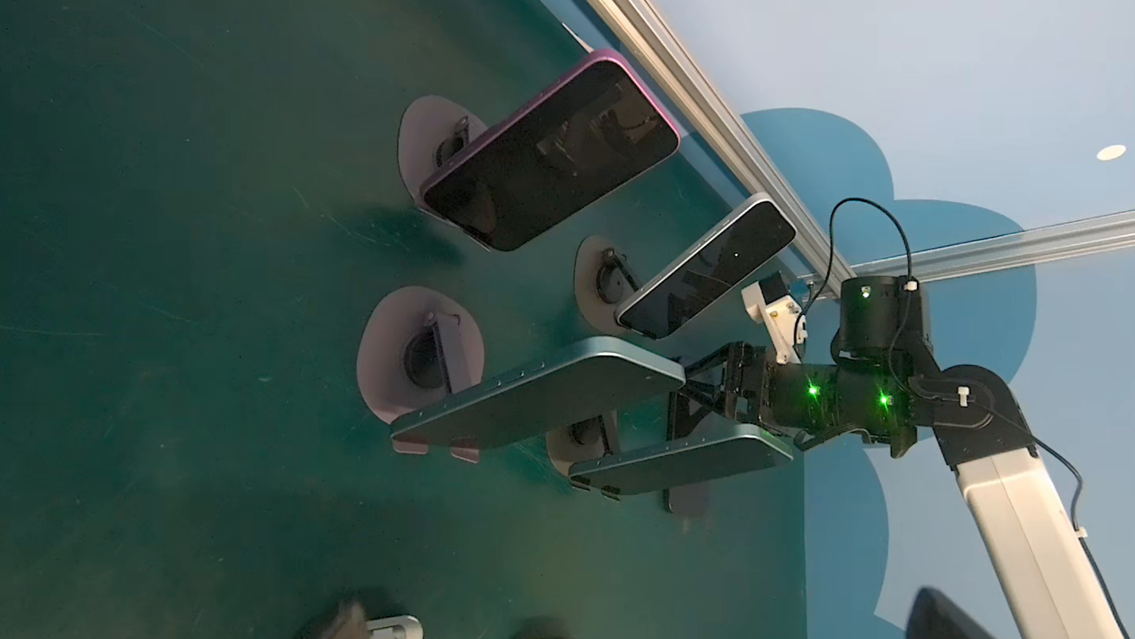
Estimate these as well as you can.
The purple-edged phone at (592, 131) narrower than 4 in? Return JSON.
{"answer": true}
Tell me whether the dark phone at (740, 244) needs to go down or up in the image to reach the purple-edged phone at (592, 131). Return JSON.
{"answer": "up"}
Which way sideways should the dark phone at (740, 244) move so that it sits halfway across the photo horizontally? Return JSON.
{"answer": "left"}
